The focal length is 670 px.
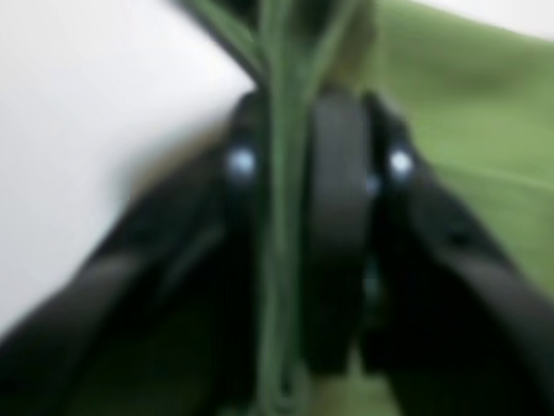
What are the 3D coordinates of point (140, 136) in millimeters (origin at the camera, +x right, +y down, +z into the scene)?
(-41, -22, 203)

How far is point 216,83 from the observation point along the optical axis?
20.6cm

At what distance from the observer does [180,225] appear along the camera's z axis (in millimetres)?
90

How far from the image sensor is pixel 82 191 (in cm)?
19.9

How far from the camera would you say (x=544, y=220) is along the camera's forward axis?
185mm

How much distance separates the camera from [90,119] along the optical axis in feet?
0.67

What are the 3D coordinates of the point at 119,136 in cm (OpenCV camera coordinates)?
(-4.7, -2.2, 20.3)

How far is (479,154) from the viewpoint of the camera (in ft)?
0.62

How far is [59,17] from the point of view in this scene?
0.687ft

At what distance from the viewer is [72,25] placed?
20.9cm

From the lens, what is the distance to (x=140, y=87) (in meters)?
0.21

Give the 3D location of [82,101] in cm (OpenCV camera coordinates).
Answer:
(-5.9, -3.2, 20.4)
